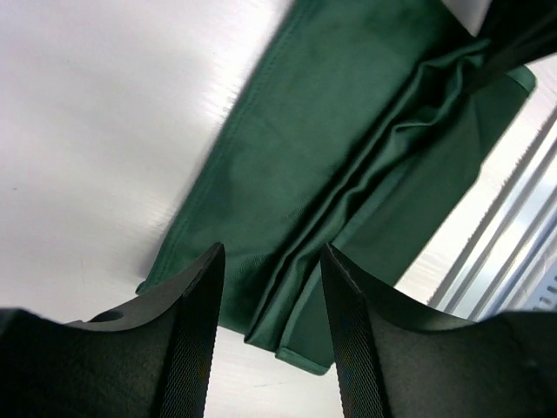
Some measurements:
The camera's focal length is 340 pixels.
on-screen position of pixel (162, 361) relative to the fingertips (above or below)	below
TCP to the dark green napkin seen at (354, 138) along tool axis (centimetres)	9.2
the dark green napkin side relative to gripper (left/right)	right
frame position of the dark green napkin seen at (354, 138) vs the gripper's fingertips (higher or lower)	higher
